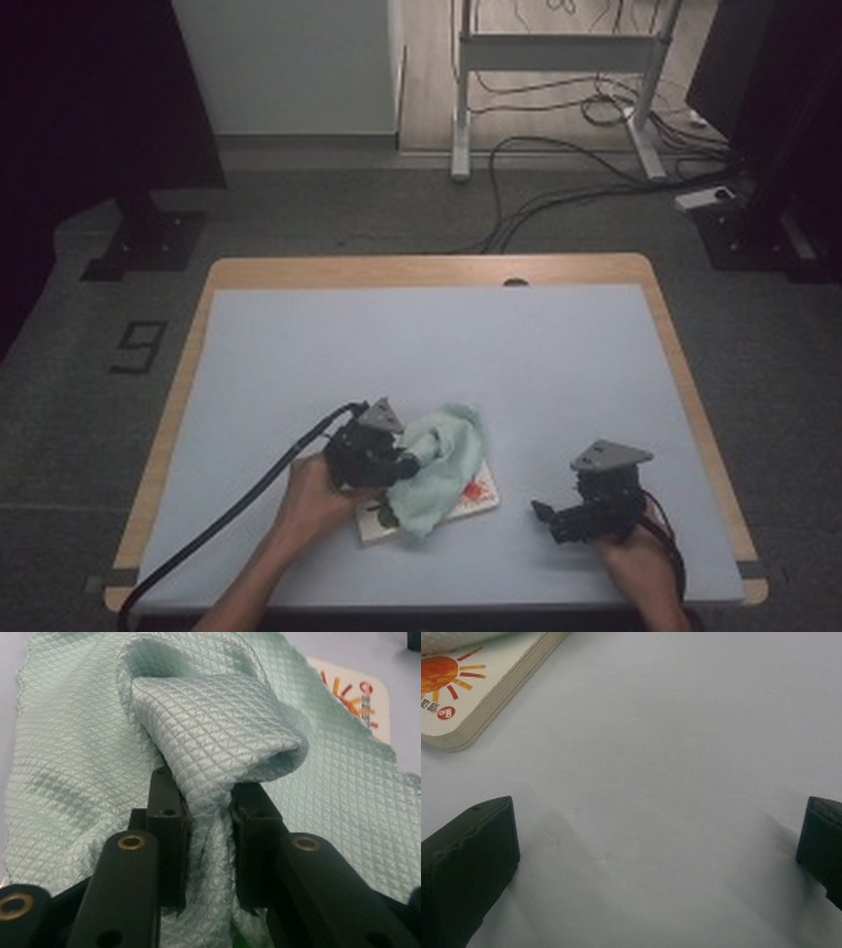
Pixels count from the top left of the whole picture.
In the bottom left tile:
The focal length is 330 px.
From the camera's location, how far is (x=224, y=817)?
8.7 cm

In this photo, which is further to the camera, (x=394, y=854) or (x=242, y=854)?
(x=394, y=854)

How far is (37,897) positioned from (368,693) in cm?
15.8

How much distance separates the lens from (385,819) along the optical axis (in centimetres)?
12.3

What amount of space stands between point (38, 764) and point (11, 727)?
4.2 centimetres

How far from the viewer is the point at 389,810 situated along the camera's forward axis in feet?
0.412

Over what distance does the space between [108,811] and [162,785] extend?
0.068ft

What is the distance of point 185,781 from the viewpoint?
8.7 cm

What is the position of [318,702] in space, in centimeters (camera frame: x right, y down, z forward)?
(4.6, -3.8, 14.8)

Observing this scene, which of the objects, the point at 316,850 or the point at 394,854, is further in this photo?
the point at 394,854

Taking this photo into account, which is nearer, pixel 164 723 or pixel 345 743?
pixel 164 723

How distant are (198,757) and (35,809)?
0.052 metres

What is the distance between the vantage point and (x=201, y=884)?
0.085 meters

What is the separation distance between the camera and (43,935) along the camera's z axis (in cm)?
5.3

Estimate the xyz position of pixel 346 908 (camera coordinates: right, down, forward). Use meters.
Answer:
(0.023, 0.020, 0.058)

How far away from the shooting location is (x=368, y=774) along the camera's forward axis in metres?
0.132

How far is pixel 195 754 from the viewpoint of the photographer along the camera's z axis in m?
0.086

